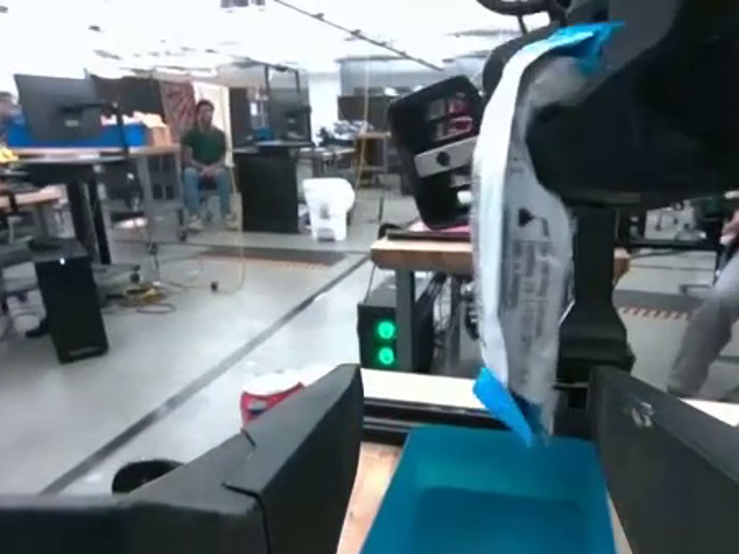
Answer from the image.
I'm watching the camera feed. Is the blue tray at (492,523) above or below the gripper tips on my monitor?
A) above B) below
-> B
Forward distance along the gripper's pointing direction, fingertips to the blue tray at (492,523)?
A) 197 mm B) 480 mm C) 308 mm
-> C
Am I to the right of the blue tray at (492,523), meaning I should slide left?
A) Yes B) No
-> B
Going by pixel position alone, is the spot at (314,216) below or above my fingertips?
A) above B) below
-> A
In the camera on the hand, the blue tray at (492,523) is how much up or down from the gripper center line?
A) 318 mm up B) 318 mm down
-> B
